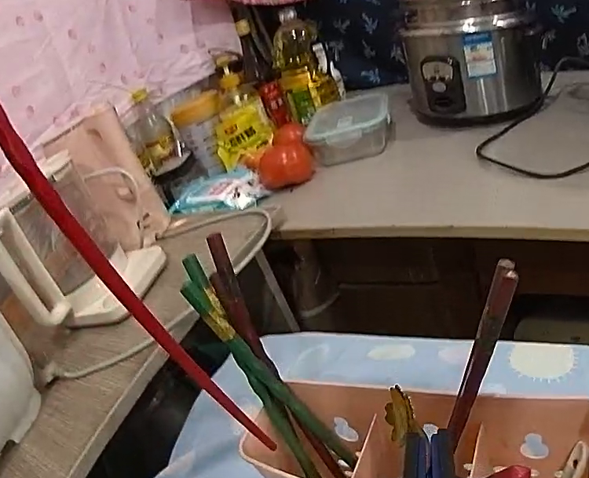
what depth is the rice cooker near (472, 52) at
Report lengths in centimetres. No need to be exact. Around 72 centimetres.
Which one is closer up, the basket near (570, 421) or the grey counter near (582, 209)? Looks like the basket.
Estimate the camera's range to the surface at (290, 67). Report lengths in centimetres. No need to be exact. About 96 centimetres from the camera.
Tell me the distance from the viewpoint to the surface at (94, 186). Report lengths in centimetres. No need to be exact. Close to 71 centimetres.
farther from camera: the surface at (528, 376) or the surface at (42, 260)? It would be the surface at (42, 260).
